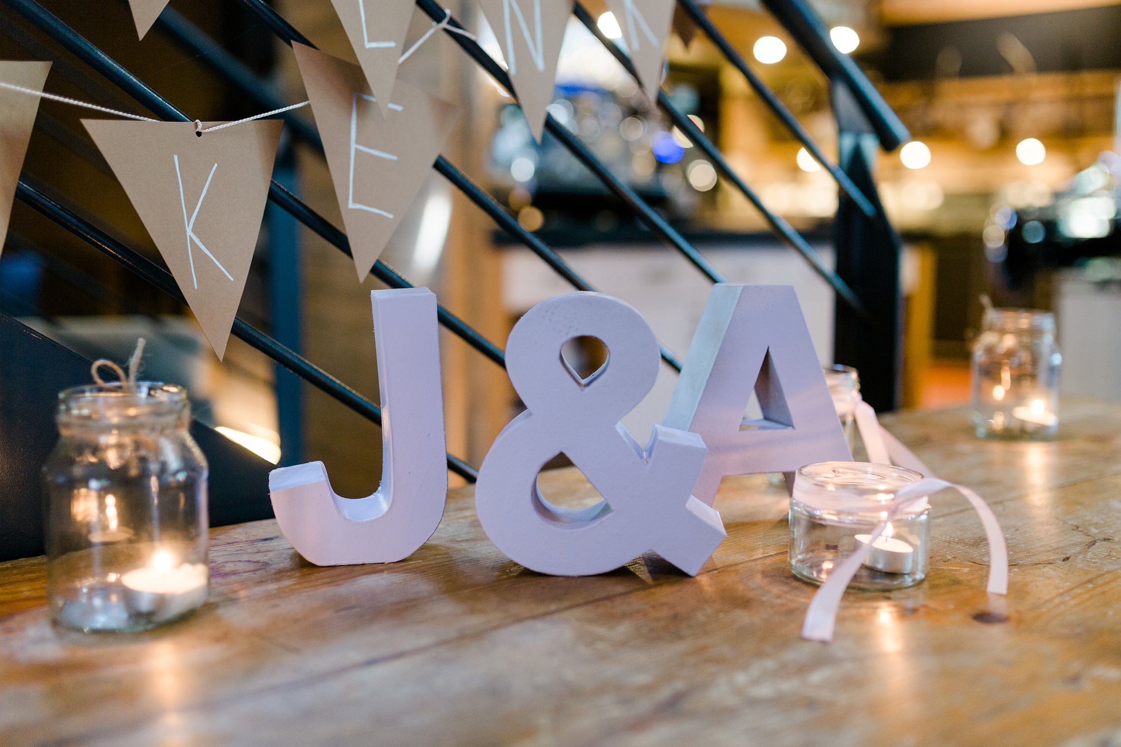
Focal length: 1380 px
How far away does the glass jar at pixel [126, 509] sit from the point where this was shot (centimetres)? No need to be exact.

74 centimetres.

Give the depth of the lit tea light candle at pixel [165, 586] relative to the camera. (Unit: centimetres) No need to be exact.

74 centimetres.

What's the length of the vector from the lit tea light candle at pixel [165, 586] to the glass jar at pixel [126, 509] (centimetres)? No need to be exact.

5 centimetres.

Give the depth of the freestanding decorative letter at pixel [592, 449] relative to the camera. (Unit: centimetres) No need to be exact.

82 centimetres.

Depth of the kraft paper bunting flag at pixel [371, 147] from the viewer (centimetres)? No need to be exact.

89 centimetres.

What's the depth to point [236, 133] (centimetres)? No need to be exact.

85 centimetres.

